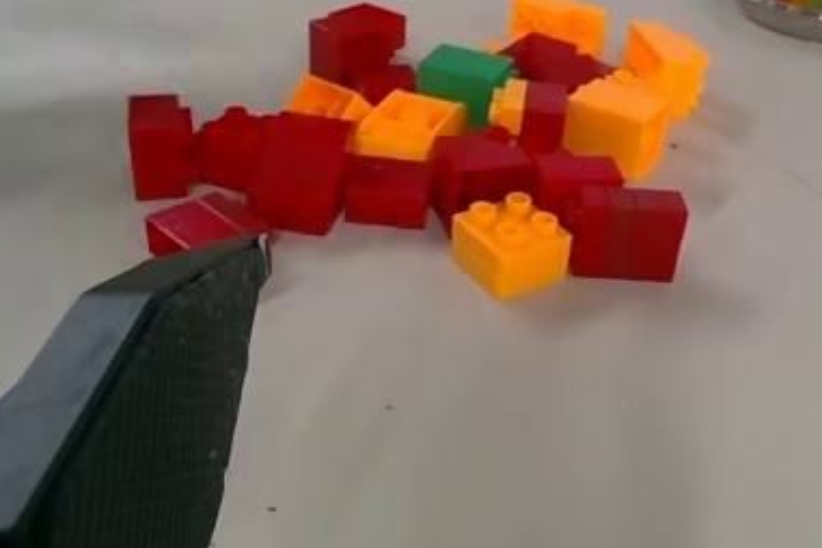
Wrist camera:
which one is more distant the yellow brick near (x=508, y=247) or the block -> I think the block.
is the yellow brick near (x=508, y=247) thinner than 3 inches across
Answer yes or no. -> yes
What's the minimum gripper opening that fits around the red brick near (x=626, y=234)? -> 1.6 inches or so.
